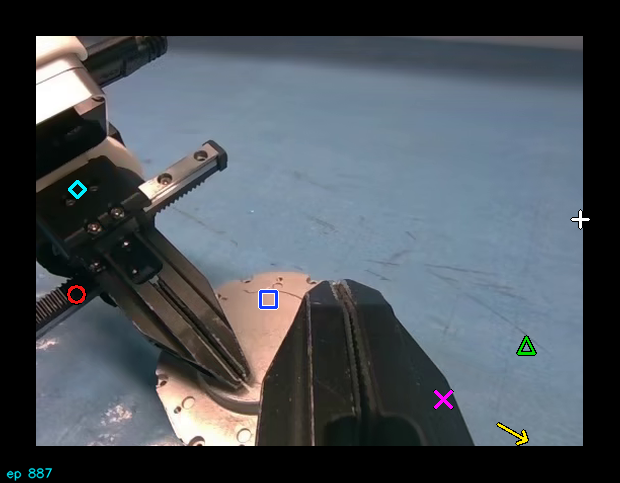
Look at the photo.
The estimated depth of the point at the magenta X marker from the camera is 64 millimetres.
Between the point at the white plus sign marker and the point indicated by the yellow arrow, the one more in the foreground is the point indicated by the yellow arrow.
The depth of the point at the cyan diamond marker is 144 millimetres.
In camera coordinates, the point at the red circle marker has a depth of 165 millimetres.
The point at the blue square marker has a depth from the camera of 186 millimetres.
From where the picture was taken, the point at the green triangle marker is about 208 millimetres away.
